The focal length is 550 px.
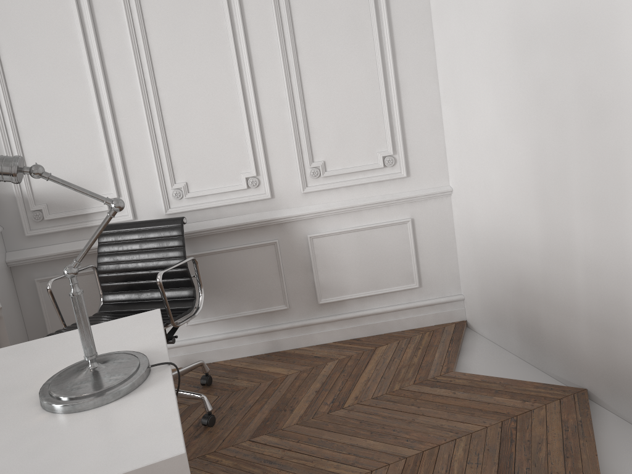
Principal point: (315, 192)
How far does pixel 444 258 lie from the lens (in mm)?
3127

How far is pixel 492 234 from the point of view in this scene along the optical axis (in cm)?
277

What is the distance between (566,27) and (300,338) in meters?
2.08

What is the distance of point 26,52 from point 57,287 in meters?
1.27

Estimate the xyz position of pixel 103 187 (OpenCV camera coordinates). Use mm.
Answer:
(-1145, -29, 2945)

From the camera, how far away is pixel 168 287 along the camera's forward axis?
8.71ft

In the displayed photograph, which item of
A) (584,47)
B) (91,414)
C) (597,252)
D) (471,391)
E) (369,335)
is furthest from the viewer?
(369,335)

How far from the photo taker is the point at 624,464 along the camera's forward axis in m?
1.94

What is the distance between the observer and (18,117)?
2.86 metres

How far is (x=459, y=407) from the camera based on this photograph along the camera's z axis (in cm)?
235

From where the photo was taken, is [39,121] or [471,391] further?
[39,121]

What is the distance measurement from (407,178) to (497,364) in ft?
3.49

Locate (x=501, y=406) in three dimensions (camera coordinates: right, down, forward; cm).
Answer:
(79, 90, 231)

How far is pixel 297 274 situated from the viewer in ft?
10.1

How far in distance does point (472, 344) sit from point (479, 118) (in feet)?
4.01

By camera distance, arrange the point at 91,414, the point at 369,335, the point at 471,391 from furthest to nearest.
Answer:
the point at 369,335 → the point at 471,391 → the point at 91,414

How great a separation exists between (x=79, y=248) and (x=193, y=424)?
1.13 meters

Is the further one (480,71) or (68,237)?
(68,237)

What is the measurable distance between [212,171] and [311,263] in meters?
0.76

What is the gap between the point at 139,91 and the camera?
9.40 feet

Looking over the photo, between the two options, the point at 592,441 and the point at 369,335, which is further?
the point at 369,335

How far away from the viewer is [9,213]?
2.94 meters

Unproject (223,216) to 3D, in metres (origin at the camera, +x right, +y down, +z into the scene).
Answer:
(-0.51, 0.13, 3.01)
